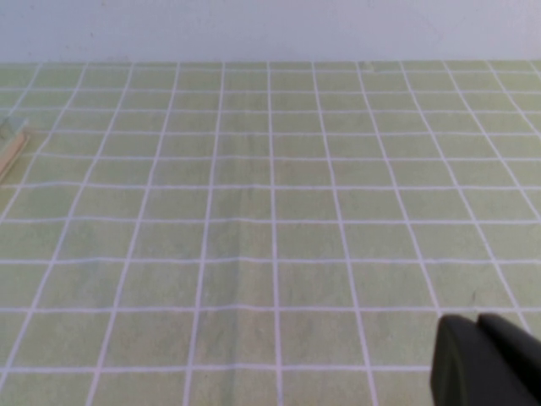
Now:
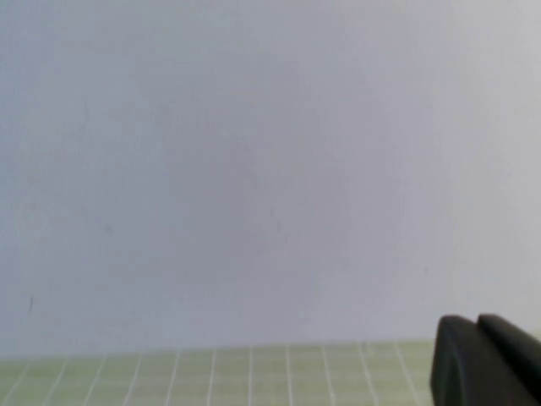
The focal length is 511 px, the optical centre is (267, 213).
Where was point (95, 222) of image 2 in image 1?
out of view
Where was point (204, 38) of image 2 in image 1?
out of view
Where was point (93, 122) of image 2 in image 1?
out of view
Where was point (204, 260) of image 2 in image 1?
out of view
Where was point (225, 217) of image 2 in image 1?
out of view
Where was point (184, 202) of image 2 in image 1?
out of view
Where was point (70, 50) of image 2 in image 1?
out of view
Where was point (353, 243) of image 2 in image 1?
out of view
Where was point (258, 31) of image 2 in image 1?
out of view
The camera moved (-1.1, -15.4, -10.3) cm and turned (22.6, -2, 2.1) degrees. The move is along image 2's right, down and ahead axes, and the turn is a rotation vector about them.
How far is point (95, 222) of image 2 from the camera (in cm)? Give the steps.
Match in image 1: out of view, so can't triangulate
Estimated depth: about 60.2 cm
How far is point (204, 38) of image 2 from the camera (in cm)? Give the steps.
Match in image 1: out of view, so can't triangulate
Estimated depth: about 54.6 cm
